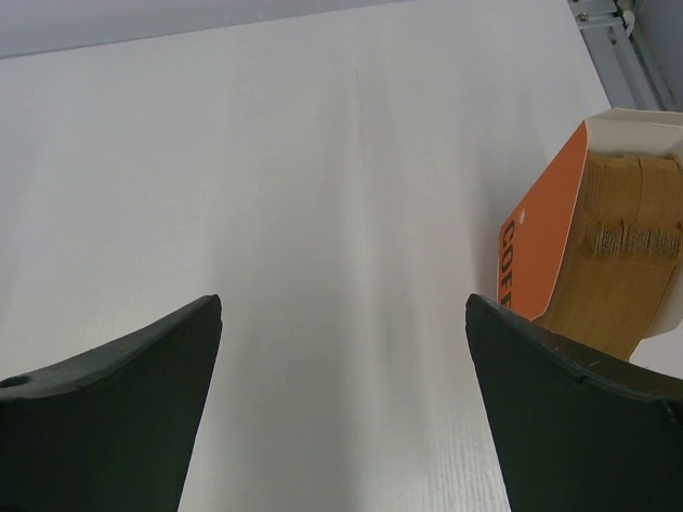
the open orange cardboard box seen at <540, 228> observed depth (millimeters):
242
the spot at <529, 477> vs the spot at <484, 180> nearer camera:
spot at <529, 477>
camera depth of the spot at <147, 93> (millimeters):
429
less depth (the spot at <383, 493> vs the spot at <467, 103>):
spot at <383, 493>
